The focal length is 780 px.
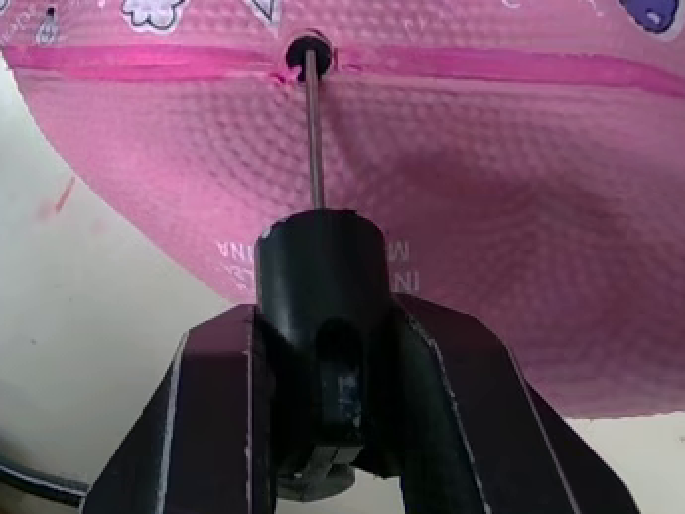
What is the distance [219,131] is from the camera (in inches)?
4.62

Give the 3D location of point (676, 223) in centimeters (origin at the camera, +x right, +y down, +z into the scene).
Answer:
(4.2, -0.4, 10.3)

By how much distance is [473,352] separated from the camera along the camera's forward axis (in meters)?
0.081

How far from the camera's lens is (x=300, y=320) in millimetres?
90

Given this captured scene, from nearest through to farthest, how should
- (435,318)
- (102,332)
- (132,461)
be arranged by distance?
(132,461) → (435,318) → (102,332)

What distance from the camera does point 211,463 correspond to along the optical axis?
0.065 m

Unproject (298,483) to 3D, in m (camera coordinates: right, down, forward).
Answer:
(-0.006, 0.028, 0.096)

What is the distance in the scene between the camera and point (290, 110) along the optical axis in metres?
0.114

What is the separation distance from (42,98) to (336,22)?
0.059m

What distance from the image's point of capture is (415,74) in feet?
0.365

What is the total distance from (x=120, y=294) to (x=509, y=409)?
190 mm

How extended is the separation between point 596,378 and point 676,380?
0.010 metres

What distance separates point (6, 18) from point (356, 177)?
8.1 cm

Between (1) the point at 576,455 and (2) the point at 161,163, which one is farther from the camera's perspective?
(2) the point at 161,163

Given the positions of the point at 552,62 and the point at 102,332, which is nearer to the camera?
the point at 552,62

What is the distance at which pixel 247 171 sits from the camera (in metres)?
0.119

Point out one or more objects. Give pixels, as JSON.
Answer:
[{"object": "needle", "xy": [314, 135]}]

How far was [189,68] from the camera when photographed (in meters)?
0.114
